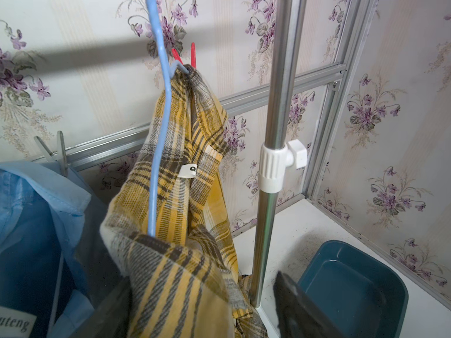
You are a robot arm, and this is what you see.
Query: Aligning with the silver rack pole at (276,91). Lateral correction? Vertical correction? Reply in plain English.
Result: Shift 5.8 centimetres right and 7.1 centimetres up.
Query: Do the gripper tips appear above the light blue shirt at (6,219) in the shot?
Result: No.
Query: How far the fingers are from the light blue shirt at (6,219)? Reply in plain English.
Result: The light blue shirt at (6,219) is 15.3 centimetres away.
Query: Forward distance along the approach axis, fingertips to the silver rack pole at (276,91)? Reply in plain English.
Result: About 11.6 centimetres, forward only.
